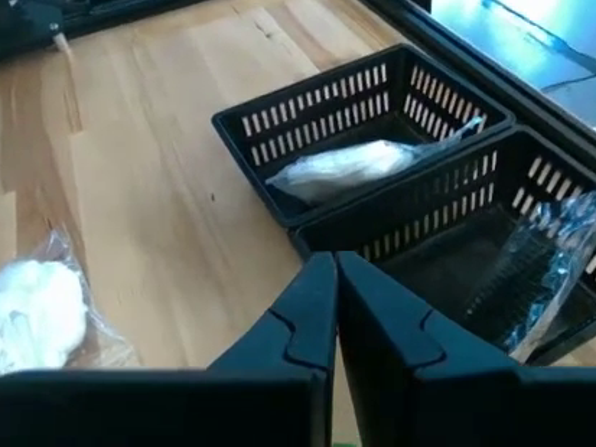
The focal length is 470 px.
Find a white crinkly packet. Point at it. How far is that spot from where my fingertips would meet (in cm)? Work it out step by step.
Where the fingertips would meet: pixel (341, 268), depth: about 10.9 cm
White crinkly packet: pixel (344, 167), depth: about 24.8 cm
Forward = object depth - fingertip depth = 24.8 - 10.9 = 13.9 cm
Right of the fingertips: about 1.5 cm
Down from the fingertips: about -2.9 cm
Total distance = sqrt(forward^2 + right^2 + down^2) = sqrt(13.9^2 + 1.5^2 + (-2.9)^2) = 14.3 cm
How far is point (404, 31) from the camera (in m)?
0.445
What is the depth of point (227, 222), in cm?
31.0
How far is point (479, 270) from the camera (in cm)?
26.8
